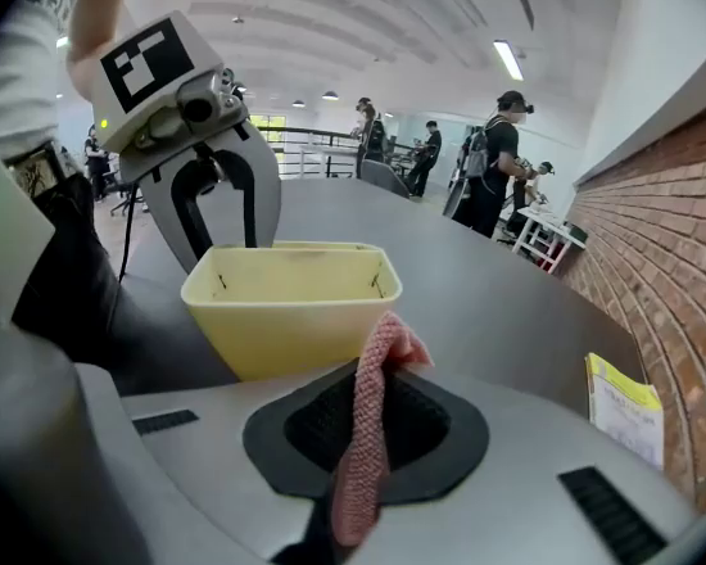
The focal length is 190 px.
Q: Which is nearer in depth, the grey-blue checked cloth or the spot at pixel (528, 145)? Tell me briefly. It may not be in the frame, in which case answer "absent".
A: absent
